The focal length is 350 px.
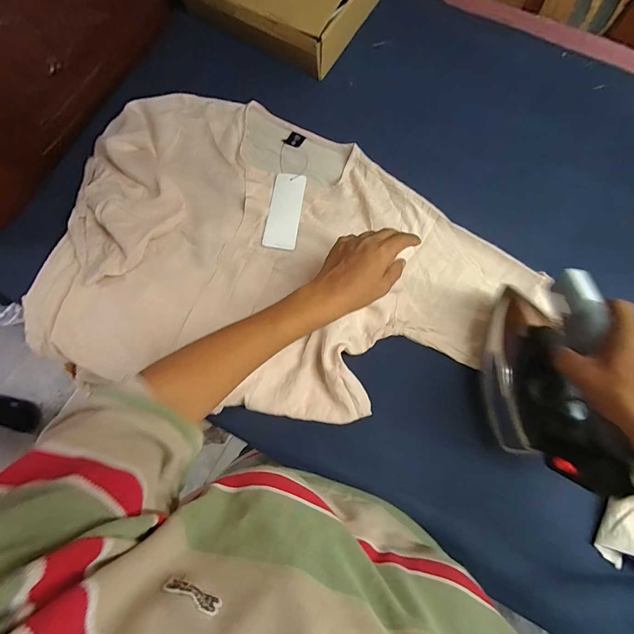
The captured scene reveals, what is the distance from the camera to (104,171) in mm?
511

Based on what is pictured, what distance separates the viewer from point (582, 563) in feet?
1.297

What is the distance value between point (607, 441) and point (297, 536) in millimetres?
270

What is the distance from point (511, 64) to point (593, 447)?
1.993 ft

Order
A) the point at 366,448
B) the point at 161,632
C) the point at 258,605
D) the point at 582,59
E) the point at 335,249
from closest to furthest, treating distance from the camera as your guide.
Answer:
the point at 161,632
the point at 258,605
the point at 335,249
the point at 366,448
the point at 582,59

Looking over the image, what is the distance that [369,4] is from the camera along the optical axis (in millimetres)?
549

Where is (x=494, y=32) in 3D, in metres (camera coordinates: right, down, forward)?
(0.300, -0.480, 0.583)

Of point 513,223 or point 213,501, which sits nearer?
point 213,501

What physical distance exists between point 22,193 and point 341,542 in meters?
0.686

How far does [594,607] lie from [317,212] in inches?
22.64

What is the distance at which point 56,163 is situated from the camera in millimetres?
556

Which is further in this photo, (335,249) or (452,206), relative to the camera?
(452,206)

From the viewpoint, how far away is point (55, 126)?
0.541 m

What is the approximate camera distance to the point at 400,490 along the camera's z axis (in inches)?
18.08

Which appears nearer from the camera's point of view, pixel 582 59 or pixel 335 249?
pixel 335 249

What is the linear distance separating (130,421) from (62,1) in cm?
61.0

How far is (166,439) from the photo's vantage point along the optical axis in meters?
0.258

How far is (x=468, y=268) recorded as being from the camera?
1.588 feet

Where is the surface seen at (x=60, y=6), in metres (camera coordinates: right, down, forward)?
(-0.358, -0.433, 0.481)

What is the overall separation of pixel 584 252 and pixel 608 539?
0.378 metres

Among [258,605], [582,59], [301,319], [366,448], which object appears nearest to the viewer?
[258,605]

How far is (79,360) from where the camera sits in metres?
0.460

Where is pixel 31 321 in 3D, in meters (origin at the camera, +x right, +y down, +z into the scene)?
(-0.405, 0.007, 0.491)
